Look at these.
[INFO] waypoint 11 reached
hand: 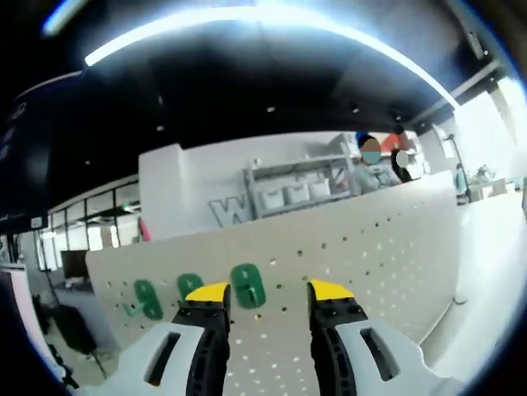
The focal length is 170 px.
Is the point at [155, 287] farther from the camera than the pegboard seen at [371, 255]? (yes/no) No.
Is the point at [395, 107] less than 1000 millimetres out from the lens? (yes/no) No.
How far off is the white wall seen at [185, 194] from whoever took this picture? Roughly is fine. 2347 millimetres.
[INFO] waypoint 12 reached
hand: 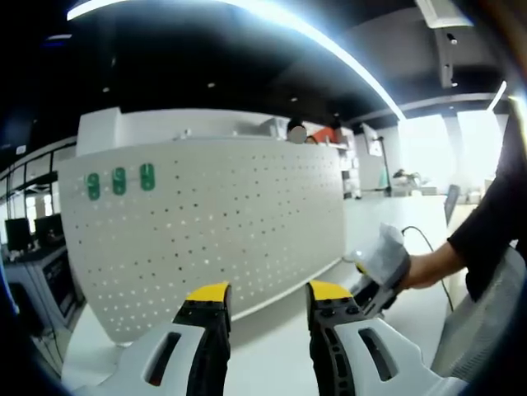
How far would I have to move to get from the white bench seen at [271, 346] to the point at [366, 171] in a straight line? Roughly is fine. 5305 millimetres.
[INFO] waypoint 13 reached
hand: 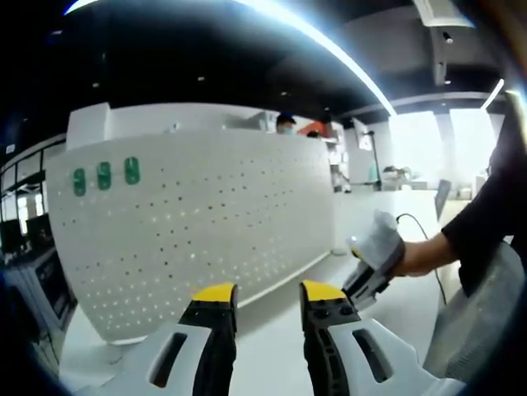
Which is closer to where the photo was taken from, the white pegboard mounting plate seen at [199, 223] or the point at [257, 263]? The white pegboard mounting plate seen at [199, 223].
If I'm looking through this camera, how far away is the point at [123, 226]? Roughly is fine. 206 millimetres.
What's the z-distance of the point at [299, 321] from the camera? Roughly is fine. 273 millimetres.
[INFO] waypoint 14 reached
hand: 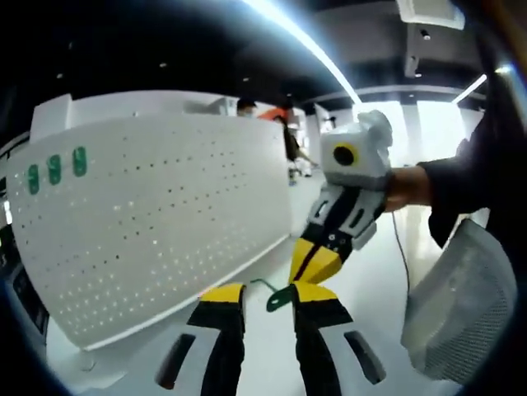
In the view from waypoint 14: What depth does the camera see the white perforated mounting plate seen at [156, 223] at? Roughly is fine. 255 millimetres.
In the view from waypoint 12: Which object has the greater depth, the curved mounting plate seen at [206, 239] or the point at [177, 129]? The point at [177, 129].
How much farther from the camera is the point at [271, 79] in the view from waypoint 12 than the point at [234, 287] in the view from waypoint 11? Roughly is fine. 2155 millimetres.
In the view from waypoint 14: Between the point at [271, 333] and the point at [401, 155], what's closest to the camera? The point at [271, 333].
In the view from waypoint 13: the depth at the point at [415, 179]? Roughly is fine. 2407 millimetres.
